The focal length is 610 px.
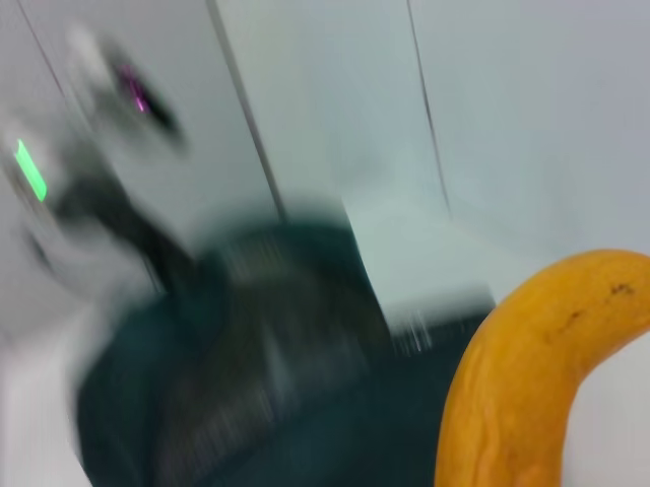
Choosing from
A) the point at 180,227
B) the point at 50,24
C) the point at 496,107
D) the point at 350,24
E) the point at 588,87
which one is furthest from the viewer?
the point at 180,227

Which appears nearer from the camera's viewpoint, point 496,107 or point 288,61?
point 496,107

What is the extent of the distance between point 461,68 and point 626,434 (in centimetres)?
38.8

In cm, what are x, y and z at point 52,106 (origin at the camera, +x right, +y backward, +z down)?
(-61.7, -136.9, -30.9)

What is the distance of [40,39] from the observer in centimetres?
132.1

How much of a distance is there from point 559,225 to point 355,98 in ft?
1.32

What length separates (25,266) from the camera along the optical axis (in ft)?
4.67

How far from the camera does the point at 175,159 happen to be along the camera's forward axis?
1481 mm

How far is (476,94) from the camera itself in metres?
0.65

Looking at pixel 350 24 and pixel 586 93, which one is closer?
pixel 586 93

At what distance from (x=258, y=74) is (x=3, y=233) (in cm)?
67.4

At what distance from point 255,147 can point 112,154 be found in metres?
0.33

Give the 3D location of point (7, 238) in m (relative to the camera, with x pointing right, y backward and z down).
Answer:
(-0.727, -1.391, -0.016)

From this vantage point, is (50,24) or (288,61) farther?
(50,24)

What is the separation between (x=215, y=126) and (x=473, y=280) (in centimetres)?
93.0

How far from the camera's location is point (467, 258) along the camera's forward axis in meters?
0.78

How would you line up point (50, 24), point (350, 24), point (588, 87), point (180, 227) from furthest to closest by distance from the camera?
point (180, 227)
point (50, 24)
point (350, 24)
point (588, 87)

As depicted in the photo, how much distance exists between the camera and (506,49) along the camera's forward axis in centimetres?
58.2

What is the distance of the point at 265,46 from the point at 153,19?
1.175ft

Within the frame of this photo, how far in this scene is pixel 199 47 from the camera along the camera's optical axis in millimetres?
1415

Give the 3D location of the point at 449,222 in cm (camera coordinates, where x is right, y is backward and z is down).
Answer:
(15.7, -82.3, -3.1)

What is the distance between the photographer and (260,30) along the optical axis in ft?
3.80

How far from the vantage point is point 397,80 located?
2.574 feet
